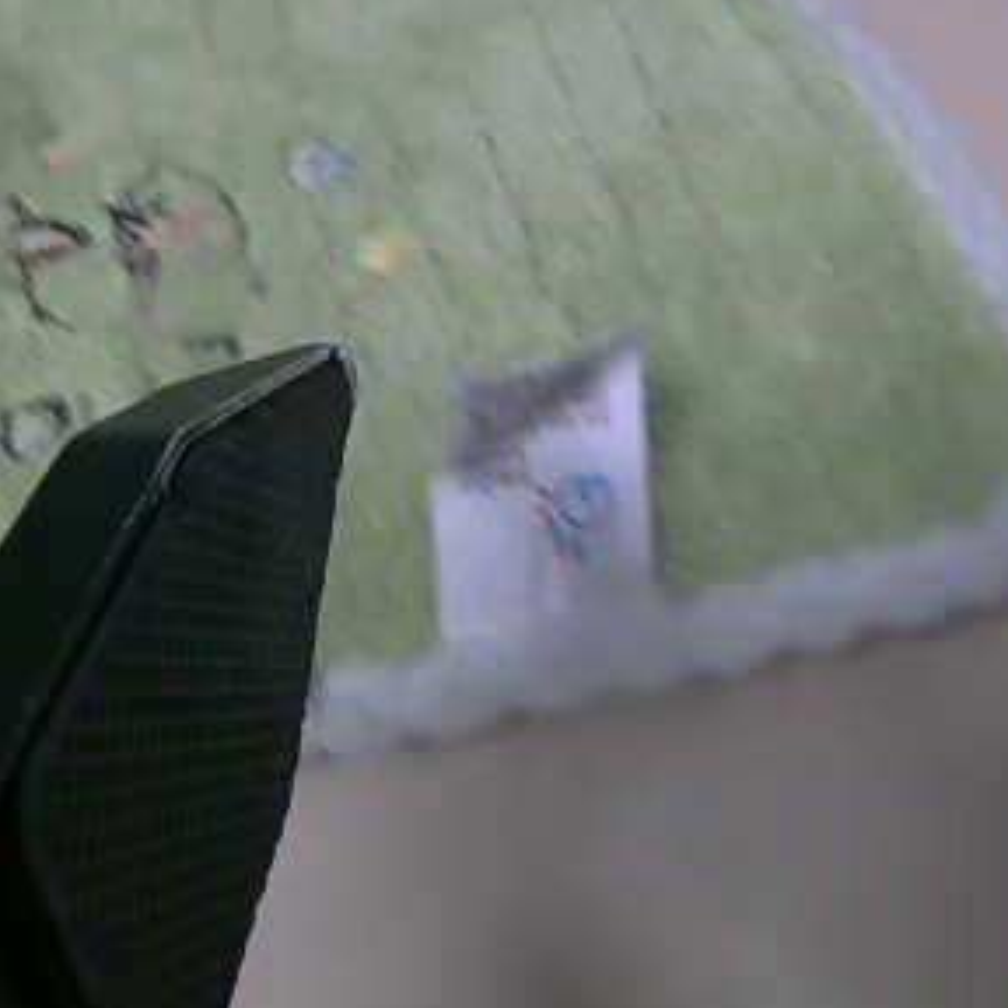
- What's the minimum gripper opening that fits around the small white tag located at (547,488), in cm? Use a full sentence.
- The small white tag located at (547,488) measures 2.4cm across.
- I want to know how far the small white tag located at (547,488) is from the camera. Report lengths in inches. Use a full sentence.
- From the lens, the small white tag located at (547,488) is about 6.0in away.
